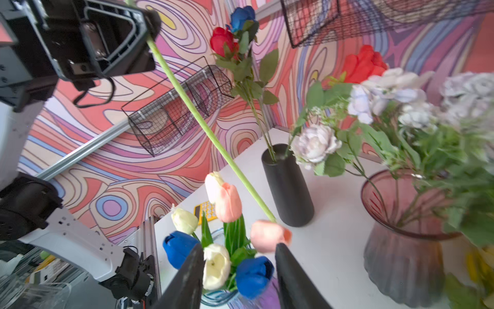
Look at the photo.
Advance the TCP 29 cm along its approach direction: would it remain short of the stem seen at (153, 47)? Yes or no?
No
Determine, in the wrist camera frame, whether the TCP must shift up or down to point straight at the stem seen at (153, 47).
Up, toward the stem seen at (153, 47).
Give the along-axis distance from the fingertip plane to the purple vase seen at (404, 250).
Around 10.0 cm forward.
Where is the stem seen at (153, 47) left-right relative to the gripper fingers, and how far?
Should be 8.5 cm left.
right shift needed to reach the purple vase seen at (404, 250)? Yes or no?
Yes
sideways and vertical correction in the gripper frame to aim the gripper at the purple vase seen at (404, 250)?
Go 23.2 cm right and 13.4 cm down.
